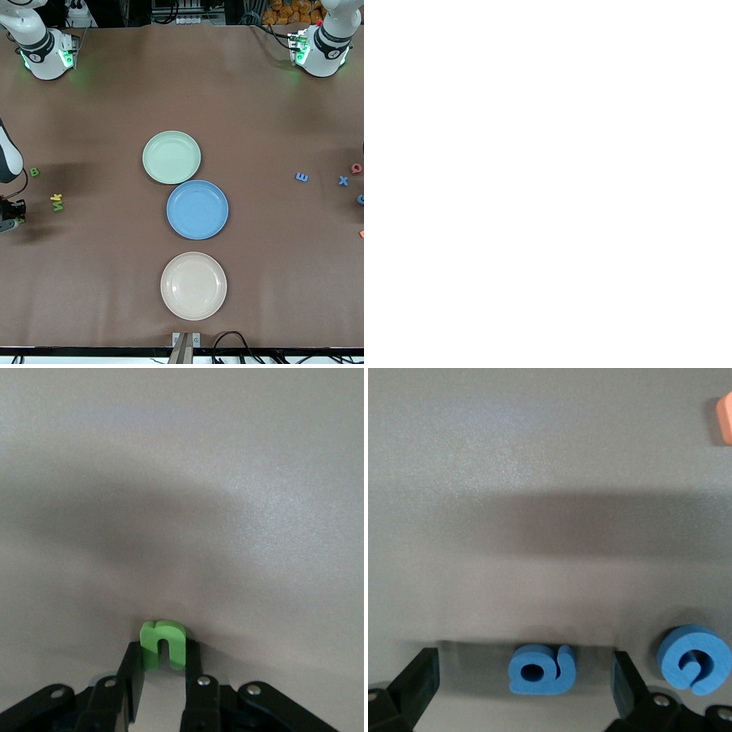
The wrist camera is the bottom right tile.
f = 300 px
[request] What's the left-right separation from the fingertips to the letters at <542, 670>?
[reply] 1.0 cm to the right
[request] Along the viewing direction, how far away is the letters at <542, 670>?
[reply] 15.0 cm
